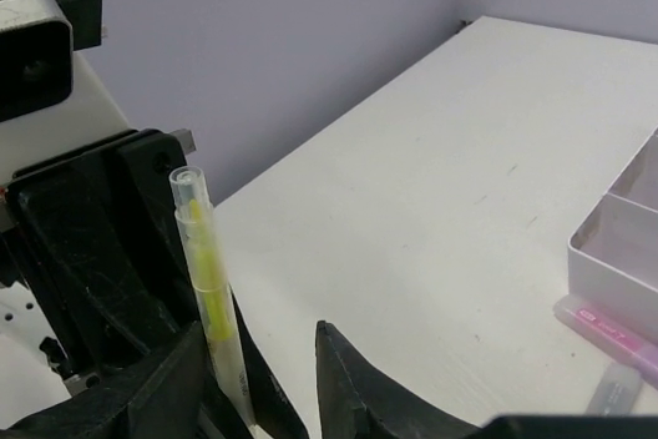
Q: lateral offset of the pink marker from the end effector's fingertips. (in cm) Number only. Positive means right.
+27.8
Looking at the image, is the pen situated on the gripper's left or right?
left
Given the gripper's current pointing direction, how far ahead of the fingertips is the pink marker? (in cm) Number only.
13.1
